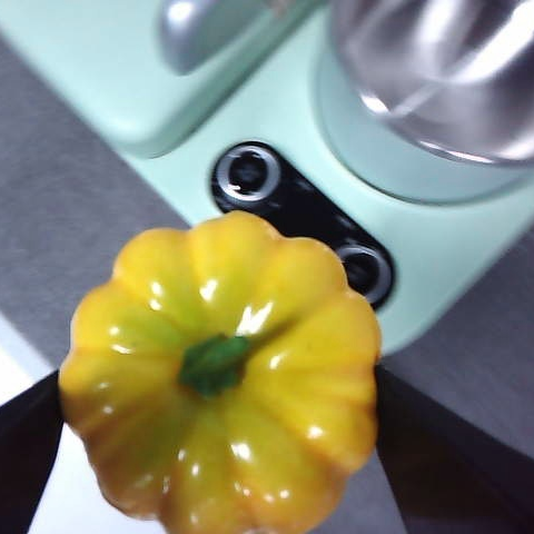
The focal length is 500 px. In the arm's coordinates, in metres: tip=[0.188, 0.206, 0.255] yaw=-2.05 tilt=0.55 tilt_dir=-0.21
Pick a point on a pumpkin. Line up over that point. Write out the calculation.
Pumpkin: pixel (220, 371)
Where the gripper would land: (219, 385)
Error right in the image ≈ 0.002 m
Error up in the image ≈ 0.005 m
Image right, in the arm's axes = (cos(yaw), sin(yaw)) = (cos(-2.05), sin(-2.05)) = (-0.461, -0.887)
Image up, in the arm's axes = (-sin(yaw), cos(yaw)) = (0.887, -0.461)
Move = error right × image right + error up × image up = 0.002 × (-0.461, -0.887) + 0.005 × (0.887, -0.461) = (0.004, -0.004) m
Goal = tip + move = (0.188, 0.206) + (0.004, -0.004) = (0.192, 0.202) m
Length of the move = √(0.004² + (-0.004)²) = 0.006 m
Lined up to begin with (within 0.02 m)? 0.006 < 0.02, so yes
